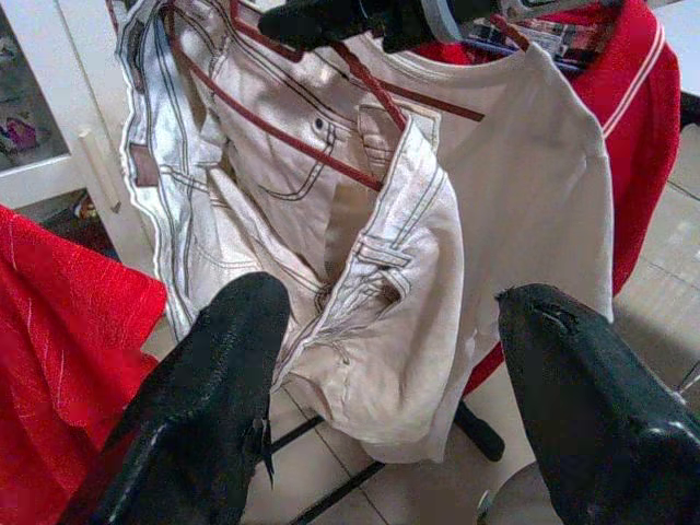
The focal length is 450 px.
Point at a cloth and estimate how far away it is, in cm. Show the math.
Position in the image: (395, 273)
Opposite edges: (145, 209), (610, 274)
Size in pixels = √((610 − 145)² + (274 − 209)²) = 470 px
Real size ≈ 36.5 cm
Depth = focal length × real size / size in pixels = 450 × 36.5 / 470 = 34.9 cm
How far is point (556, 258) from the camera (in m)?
0.370
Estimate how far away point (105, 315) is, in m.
0.176
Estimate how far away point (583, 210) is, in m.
0.336
